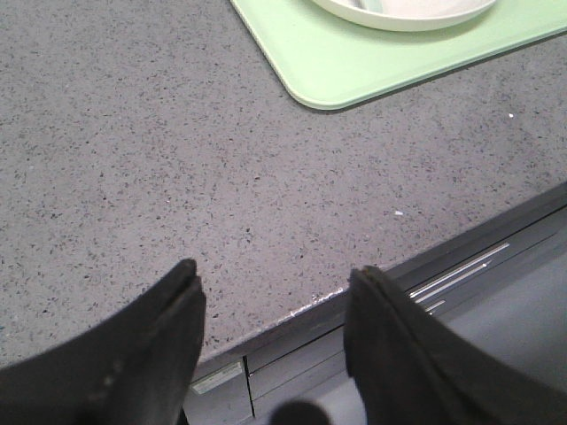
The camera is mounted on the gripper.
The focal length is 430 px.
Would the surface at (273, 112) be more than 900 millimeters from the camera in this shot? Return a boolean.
false
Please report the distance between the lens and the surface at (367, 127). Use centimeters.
33.8 centimeters
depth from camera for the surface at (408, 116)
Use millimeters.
346 millimeters
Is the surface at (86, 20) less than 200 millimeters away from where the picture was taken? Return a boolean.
false
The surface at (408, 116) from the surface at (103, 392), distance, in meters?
0.322 meters
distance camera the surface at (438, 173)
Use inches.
12.5 inches
